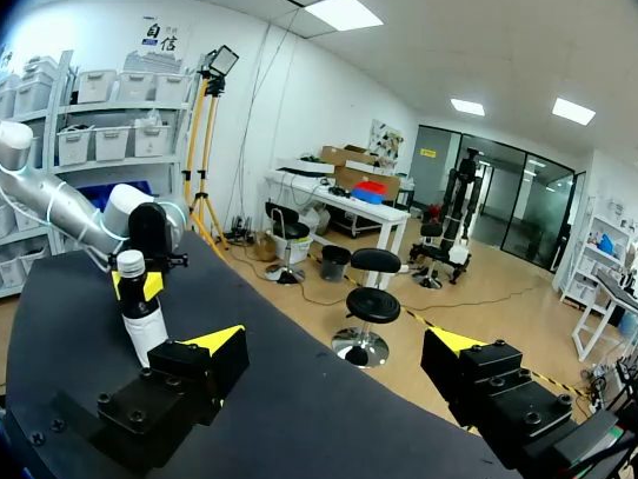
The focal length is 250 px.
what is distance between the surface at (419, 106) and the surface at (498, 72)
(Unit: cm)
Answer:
255 cm.
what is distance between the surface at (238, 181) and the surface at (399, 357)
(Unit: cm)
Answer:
229 cm.
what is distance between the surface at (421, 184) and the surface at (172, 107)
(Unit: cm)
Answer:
501 cm.
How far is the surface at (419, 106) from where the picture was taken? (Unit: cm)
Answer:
429 cm.
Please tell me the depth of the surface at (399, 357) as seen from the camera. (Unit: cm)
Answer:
141 cm.
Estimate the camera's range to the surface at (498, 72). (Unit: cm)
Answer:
185 cm.
